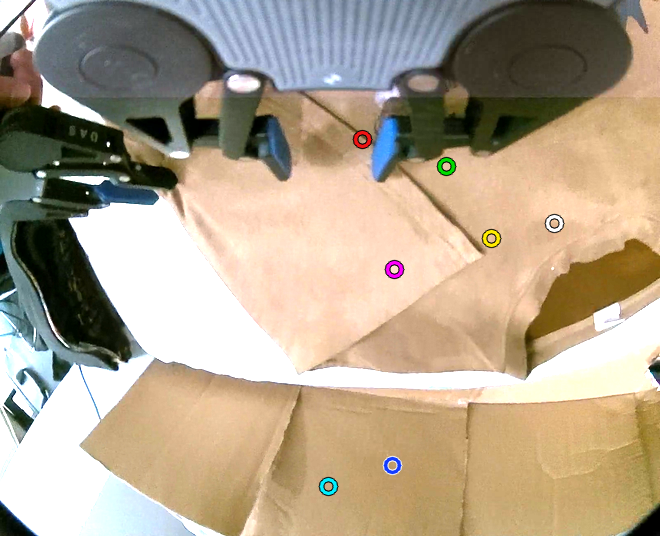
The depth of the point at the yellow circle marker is 169 mm.
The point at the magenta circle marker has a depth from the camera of 198 mm.
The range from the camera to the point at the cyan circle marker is 244 mm.
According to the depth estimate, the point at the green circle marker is 155 mm from the camera.
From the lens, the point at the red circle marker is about 159 mm away.
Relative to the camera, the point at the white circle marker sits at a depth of 151 mm.
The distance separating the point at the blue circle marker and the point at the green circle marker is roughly 287 mm.
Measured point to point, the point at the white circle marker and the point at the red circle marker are 130 mm apart.
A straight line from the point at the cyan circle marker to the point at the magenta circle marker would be 234 mm long.
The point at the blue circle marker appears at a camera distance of 257 mm.
